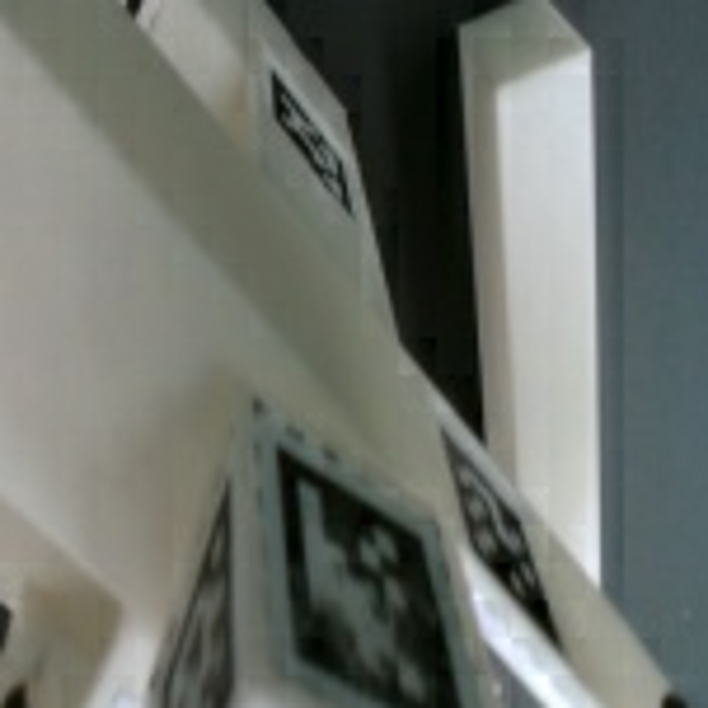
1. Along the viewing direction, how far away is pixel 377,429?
Roughly 0.101 metres.
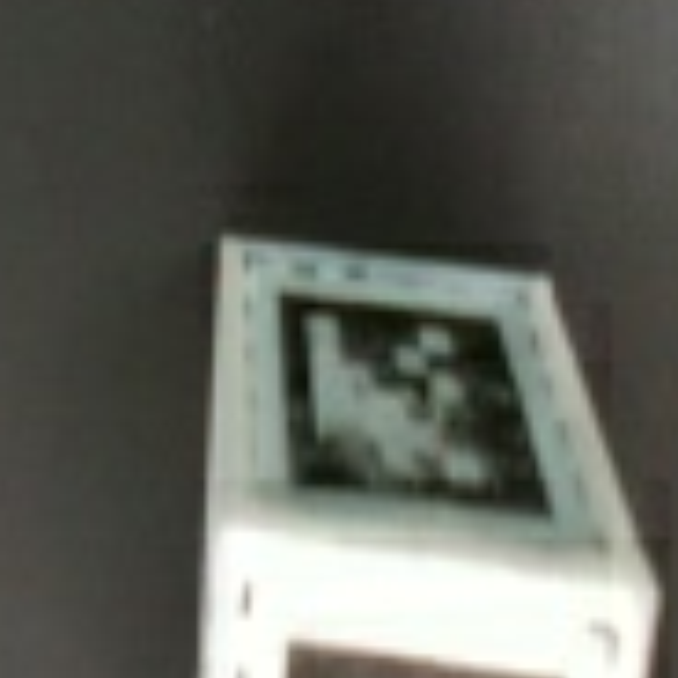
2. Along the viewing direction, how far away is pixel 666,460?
Roughly 0.118 metres.
